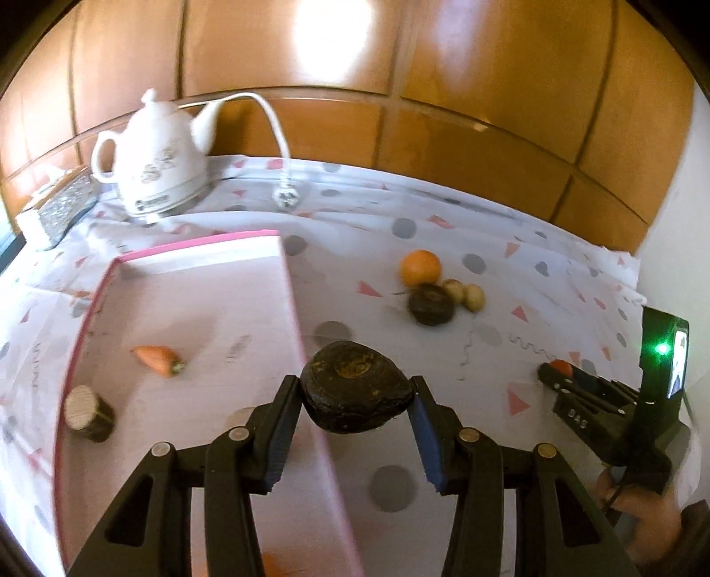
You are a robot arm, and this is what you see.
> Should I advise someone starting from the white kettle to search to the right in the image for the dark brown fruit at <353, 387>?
Yes.
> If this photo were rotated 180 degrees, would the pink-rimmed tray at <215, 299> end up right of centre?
Yes.
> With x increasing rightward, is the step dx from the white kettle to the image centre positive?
Yes.
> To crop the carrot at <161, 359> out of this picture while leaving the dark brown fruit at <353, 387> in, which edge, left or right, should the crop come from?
Left.
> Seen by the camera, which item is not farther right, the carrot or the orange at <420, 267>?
The carrot.
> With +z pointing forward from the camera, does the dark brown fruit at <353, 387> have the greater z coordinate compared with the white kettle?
No.
